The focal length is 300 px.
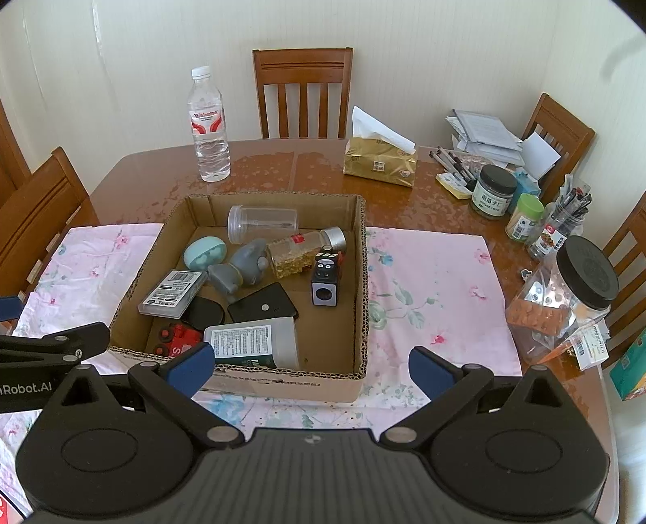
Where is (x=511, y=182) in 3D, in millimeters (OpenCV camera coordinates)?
(324, -140, 434)

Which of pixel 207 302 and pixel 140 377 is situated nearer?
pixel 140 377

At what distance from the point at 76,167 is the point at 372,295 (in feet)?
6.157

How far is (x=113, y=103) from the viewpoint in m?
1.047

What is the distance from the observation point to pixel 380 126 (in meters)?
0.460

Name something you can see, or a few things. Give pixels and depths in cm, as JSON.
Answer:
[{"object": "black cube", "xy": [326, 283], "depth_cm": 30.8}, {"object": "tissue pack", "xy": [380, 161], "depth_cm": 50.7}, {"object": "cardboard box", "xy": [361, 283], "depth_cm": 29.4}, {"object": "large black-lidded jar", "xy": [566, 291], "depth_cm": 23.9}, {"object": "white bottle", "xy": [254, 341], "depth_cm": 24.4}]

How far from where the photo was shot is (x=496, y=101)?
108.7 centimetres

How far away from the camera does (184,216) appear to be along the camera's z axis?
0.390m

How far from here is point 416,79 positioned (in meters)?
1.063

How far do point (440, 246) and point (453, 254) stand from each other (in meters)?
0.022

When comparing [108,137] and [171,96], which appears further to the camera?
[108,137]

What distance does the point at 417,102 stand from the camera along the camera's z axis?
114.5cm

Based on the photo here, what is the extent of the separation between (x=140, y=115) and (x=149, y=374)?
1.520 m

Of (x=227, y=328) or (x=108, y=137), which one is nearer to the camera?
(x=227, y=328)

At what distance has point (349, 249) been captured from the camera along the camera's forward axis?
40.5cm

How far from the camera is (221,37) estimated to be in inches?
35.91

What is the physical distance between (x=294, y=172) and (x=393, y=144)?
0.191 metres

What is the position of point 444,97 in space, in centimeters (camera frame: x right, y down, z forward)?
(53.9, -73.1, 111.3)
